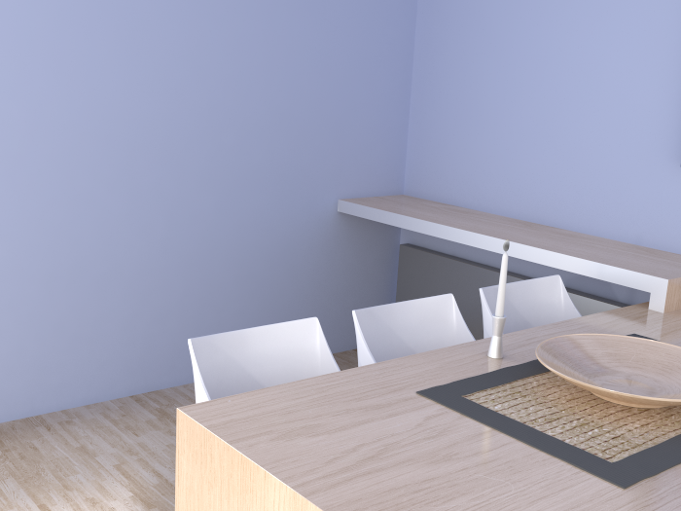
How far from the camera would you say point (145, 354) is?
3905 millimetres

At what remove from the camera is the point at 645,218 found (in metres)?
3.64

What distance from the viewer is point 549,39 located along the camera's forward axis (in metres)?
3.92

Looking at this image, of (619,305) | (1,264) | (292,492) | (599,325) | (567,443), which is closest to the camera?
(292,492)

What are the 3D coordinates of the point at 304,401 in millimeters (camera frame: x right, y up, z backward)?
(-90, -357, -2109)

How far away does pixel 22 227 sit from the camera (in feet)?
11.2

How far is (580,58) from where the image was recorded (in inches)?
150

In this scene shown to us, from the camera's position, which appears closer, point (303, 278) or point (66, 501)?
point (66, 501)

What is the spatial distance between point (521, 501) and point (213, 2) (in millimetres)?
2758

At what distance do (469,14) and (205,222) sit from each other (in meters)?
1.65

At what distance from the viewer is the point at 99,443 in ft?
11.2

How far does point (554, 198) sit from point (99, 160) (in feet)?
6.64

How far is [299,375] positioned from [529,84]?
6.93ft

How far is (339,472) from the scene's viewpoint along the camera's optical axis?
5.77 ft

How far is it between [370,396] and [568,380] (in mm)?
490

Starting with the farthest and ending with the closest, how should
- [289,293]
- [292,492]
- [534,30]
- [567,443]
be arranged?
[289,293]
[534,30]
[567,443]
[292,492]

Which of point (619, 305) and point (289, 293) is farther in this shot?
point (289, 293)

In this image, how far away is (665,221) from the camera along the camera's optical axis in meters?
3.58

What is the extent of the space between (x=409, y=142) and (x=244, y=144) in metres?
1.05

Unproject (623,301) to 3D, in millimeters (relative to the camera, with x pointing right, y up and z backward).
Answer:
(1204, -195, -3762)

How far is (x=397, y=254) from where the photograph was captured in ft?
15.8

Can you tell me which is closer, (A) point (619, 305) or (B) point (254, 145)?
(A) point (619, 305)

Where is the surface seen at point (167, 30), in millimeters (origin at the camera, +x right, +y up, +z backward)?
(-738, 961, -3646)
